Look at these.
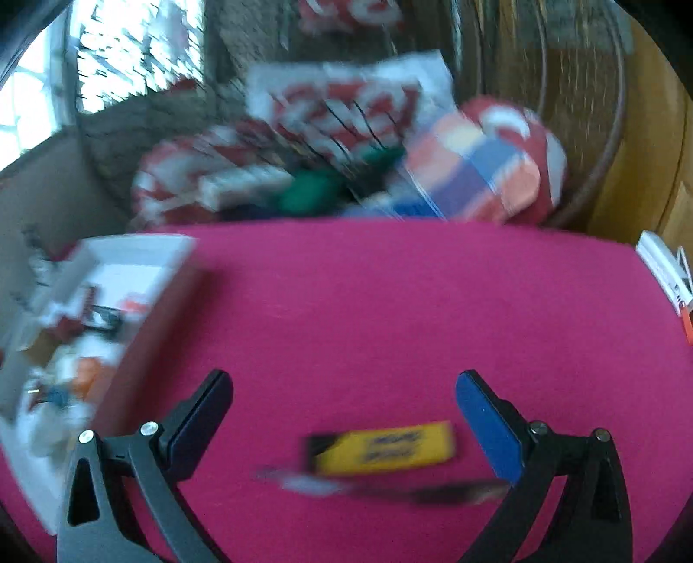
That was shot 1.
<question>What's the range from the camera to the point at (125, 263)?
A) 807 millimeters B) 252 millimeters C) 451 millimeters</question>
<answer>B)</answer>
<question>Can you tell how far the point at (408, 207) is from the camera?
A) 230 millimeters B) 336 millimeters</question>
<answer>B)</answer>
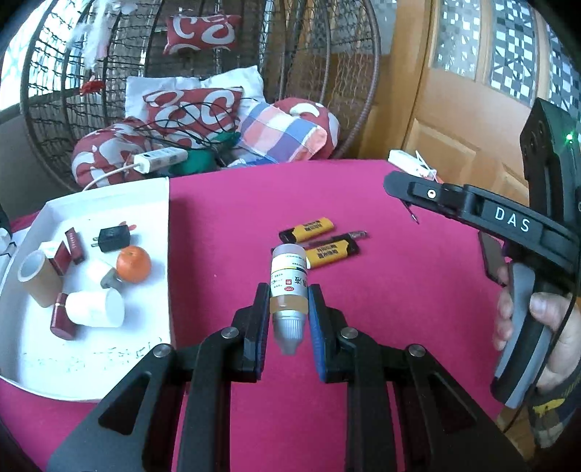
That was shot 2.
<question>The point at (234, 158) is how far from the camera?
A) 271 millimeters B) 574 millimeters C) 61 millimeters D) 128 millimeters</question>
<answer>B)</answer>
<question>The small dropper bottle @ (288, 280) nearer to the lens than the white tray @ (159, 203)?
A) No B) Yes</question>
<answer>B)</answer>
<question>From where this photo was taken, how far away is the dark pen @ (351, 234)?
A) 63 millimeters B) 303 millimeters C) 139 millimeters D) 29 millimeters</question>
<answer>B)</answer>
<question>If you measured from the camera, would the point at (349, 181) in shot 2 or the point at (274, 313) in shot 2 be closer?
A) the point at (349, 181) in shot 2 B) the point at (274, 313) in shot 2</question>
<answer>B)</answer>
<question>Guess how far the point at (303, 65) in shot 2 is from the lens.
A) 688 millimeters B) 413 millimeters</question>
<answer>A)</answer>
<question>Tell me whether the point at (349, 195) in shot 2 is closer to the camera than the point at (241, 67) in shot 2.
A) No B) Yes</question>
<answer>B)</answer>
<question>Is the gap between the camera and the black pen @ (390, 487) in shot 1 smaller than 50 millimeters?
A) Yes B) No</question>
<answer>B)</answer>
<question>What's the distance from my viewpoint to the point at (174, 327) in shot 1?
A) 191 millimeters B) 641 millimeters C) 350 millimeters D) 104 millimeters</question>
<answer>A)</answer>
